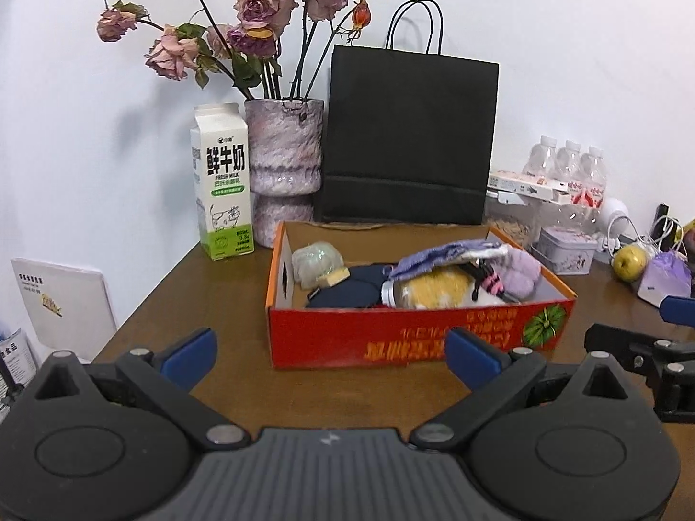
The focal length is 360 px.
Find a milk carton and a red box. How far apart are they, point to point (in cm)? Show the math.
Milk carton: at (223, 182), depth ≈ 49.5 cm
Red box: at (415, 335), depth ≈ 31.2 cm
Gap in the image plane ≈ 28.8 cm
Depth gap = 49.5 - 31.2 = 18.3 cm
Total distance = sqrt(gap in the image plane^2 + depth gap^2) = sqrt(28.8^2 + 18.3^2) = 34.1 cm
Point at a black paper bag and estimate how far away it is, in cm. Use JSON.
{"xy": [407, 139], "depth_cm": 50.2}
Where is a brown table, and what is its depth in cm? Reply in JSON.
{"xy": [180, 306], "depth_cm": 40.7}
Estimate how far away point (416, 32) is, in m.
0.533
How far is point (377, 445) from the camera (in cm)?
5.7
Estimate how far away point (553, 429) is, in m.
0.053
